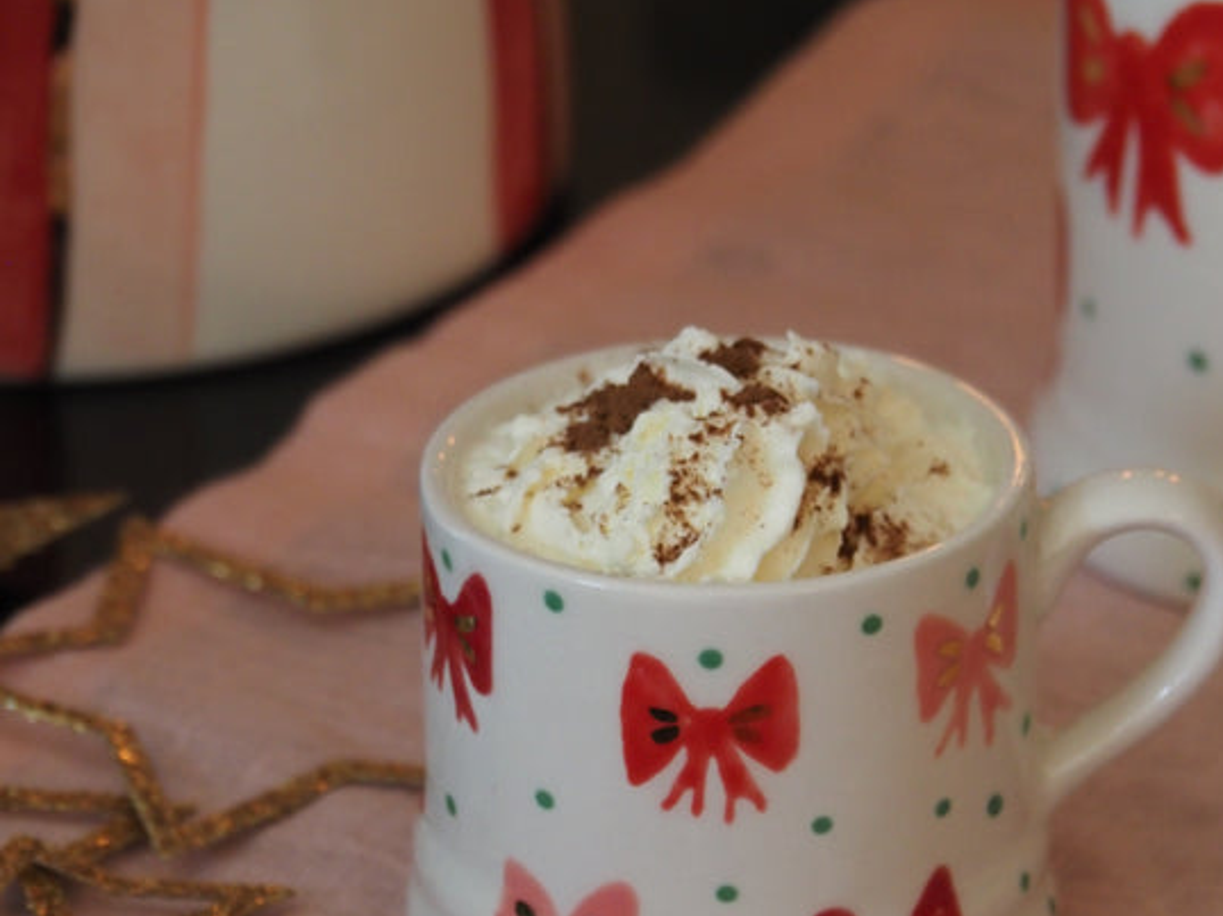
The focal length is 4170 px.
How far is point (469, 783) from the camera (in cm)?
54.8
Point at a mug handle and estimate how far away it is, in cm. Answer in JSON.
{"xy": [1190, 642], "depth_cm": 56.7}
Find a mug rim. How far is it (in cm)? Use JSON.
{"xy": [678, 592], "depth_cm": 51.7}
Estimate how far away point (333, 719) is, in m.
0.628
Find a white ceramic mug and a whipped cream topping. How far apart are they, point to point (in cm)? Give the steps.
White ceramic mug: pixel (764, 778), depth ≈ 52.8 cm
Whipped cream topping: pixel (726, 464), depth ≈ 52.8 cm
Gap across the image ≈ 4.0 cm
Depth gap = 52.8 - 52.8 = 0.0 cm
Total distance = √(gap across the image² + depth gap²) = √(4.0² + 0.0²) = 4.0 cm
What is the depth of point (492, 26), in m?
0.708
